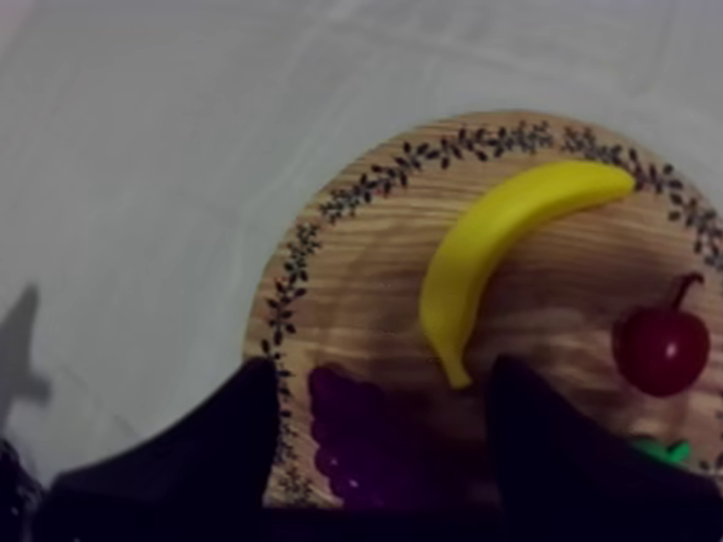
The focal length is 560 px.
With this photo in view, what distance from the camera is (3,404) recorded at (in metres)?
0.423

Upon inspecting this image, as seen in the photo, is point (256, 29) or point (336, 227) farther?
point (256, 29)

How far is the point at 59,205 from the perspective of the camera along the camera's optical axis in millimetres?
448

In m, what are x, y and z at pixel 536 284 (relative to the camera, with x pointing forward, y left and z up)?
(0.303, -0.097, -0.008)

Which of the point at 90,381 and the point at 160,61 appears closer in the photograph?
the point at 90,381

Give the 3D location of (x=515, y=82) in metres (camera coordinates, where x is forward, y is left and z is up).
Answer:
(0.337, -0.098, 0.122)

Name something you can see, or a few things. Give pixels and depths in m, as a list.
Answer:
- small red fruit (663, 349): 0.235 m
- grapes (365, 434): 0.273 m
- yellow banana (502, 248): 0.292 m
- round wooden board (336, 216): 0.345 m

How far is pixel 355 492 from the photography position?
0.877 ft

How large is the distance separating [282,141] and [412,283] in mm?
141

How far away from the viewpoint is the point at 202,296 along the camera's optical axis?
37.5 cm

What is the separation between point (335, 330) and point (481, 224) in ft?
0.351

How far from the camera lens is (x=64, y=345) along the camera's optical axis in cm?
41.1

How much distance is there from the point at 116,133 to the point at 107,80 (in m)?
0.070

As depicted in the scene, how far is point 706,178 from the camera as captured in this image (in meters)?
0.283

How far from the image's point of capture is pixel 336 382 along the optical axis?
293 millimetres

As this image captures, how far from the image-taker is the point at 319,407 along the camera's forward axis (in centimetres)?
29.0

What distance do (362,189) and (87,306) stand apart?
24.3 centimetres

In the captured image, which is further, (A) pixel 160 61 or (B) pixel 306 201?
(A) pixel 160 61
